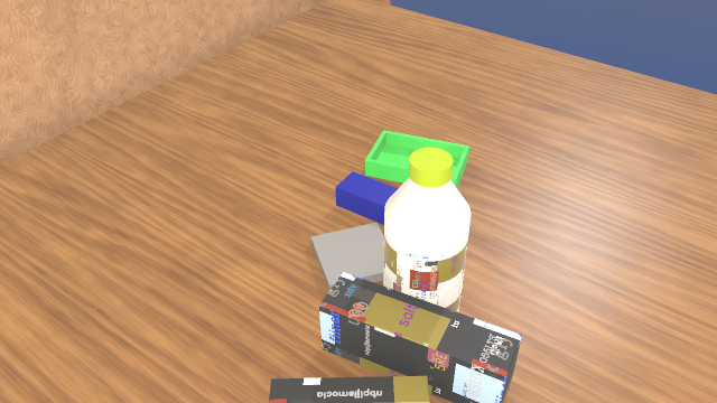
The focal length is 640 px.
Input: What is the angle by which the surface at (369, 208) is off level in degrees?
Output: 90 deg
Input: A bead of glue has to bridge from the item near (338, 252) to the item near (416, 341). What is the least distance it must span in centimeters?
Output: 3 cm
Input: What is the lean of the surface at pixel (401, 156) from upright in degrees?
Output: 90 deg
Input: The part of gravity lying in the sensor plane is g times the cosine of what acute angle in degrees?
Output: 39 deg
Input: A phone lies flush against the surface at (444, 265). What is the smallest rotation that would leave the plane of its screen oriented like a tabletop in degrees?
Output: 90 deg
